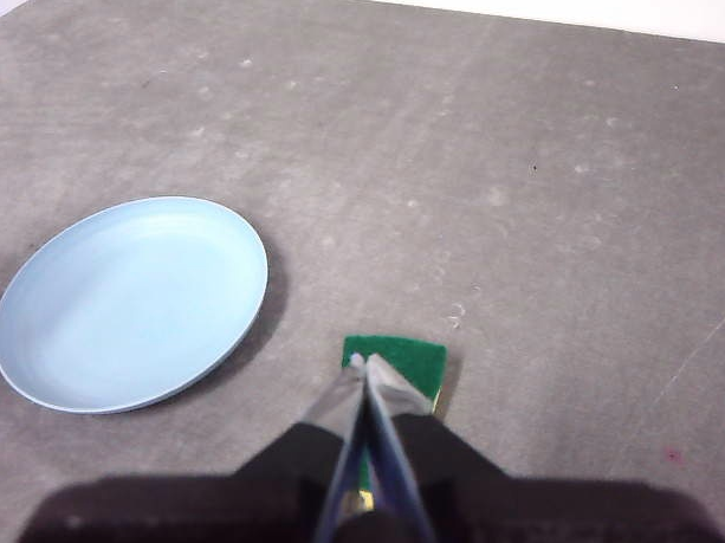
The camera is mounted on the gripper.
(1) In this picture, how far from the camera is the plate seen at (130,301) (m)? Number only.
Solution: 0.425
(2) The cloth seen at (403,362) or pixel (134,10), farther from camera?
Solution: pixel (134,10)
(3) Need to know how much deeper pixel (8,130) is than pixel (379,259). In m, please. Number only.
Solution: 0.164
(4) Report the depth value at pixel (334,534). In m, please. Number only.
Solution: 0.087
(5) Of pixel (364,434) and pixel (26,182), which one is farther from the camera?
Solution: pixel (26,182)
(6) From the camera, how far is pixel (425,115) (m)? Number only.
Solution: 0.566
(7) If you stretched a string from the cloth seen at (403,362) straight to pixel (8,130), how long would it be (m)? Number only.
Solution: 0.546
